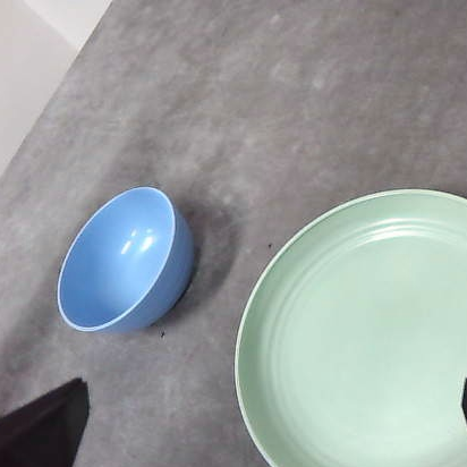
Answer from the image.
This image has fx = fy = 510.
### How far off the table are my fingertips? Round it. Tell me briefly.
I'd estimate 20 cm.

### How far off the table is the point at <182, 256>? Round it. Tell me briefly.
It's 4 cm up.

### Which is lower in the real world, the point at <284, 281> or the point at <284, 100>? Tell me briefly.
The point at <284, 100> is lower.

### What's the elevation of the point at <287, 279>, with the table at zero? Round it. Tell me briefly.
Its height is 2 cm.

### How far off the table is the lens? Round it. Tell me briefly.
It's 30 cm up.

